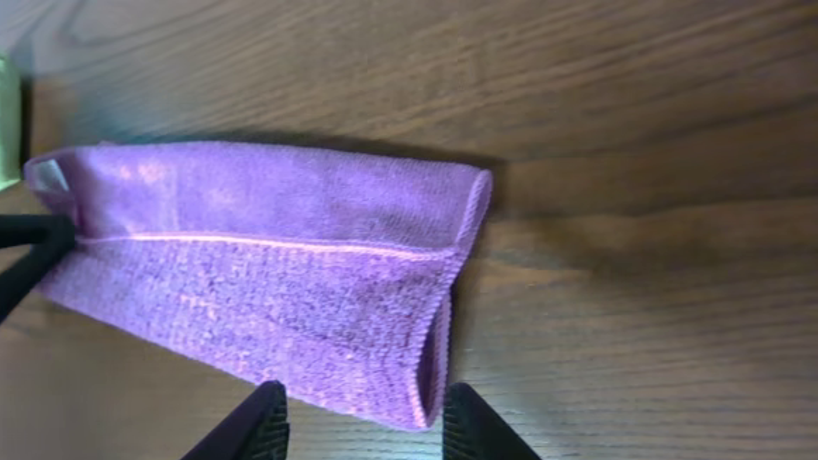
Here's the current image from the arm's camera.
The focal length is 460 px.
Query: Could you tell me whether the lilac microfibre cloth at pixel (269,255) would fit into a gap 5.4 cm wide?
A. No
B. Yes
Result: A
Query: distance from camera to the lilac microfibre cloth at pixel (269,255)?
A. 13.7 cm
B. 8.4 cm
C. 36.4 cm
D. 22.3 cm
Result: D
